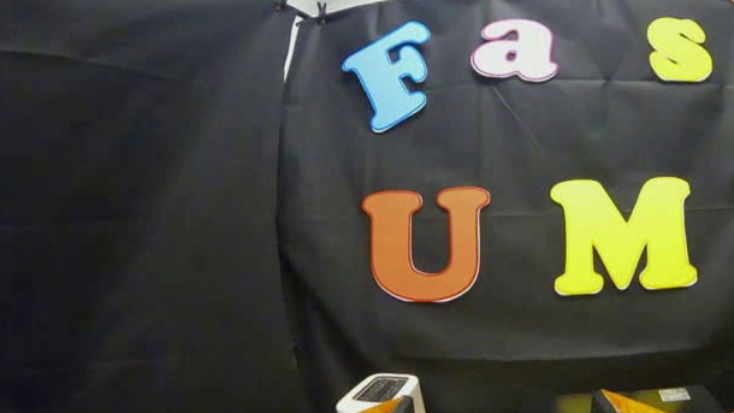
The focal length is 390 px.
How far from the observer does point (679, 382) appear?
54.7 cm

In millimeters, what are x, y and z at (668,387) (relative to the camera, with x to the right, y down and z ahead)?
(618, 460, 555)

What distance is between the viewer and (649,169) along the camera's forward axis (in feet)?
2.287

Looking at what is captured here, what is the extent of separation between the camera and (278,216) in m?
0.996

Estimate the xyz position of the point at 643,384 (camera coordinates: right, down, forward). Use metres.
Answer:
(0.558, 0.446, 0.581)

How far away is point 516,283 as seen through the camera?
0.761 metres

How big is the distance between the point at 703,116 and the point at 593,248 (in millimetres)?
498

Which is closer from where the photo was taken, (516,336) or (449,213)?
(516,336)

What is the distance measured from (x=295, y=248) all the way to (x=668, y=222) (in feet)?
2.929

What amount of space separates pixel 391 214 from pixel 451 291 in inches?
9.86

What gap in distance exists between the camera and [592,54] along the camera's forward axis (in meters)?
0.811

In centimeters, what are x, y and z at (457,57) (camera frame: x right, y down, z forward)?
(21.9, -46.9, 97.0)

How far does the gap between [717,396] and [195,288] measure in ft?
4.024

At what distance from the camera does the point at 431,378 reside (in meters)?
0.801

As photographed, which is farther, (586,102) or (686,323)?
(586,102)

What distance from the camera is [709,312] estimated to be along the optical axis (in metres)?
0.547

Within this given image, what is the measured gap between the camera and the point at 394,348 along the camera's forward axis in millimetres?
850

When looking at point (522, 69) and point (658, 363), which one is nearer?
point (658, 363)

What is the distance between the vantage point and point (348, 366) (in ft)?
3.032

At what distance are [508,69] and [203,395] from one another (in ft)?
3.813

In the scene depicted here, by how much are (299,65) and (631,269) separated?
3.590 ft
